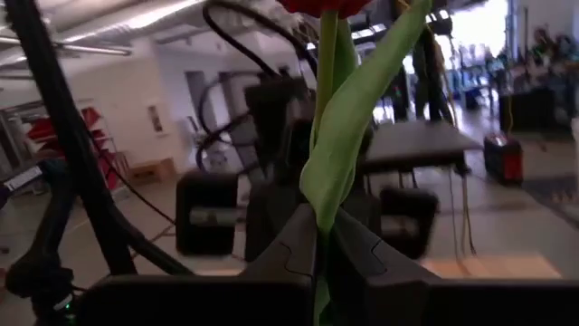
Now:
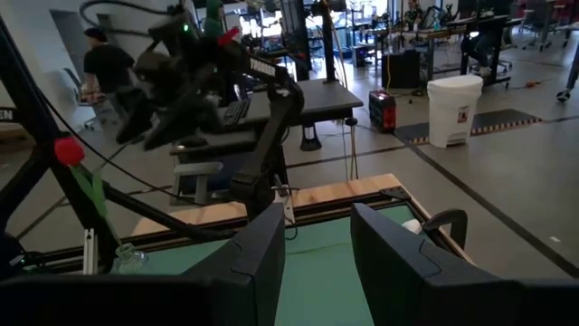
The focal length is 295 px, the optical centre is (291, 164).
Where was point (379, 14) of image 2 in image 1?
[494, 53]
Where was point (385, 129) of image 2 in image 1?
[508, 181]
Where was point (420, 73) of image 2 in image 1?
[555, 115]
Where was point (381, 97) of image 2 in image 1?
[500, 142]
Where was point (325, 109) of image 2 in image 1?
[427, 153]
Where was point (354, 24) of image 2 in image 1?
[463, 66]
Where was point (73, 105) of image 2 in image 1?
[191, 147]
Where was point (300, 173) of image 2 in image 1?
hidden
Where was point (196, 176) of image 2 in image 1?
hidden
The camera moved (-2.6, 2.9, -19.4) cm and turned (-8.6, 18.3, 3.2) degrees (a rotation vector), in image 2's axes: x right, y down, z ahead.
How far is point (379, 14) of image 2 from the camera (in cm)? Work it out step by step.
Match in image 1: (494, 53)
Lens distortion: small
Corrected for the turn = (494, 53) rotated by (8.6, -18.3, -3.2) degrees = (378, 12)
Parallax in y = 12 − 14 = -2 px, too small to triangulate
Depth ≈ 485.6 cm
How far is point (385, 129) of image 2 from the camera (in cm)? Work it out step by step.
Match in image 1: (508, 181)
Lens distortion: small
Corrected for the turn = (508, 181) rotated by (8.6, -18.3, -3.2) degrees = (387, 129)
Parallax in x = 387 − 385 = 2 px, too small to triangulate
Depth ≈ 336.5 cm
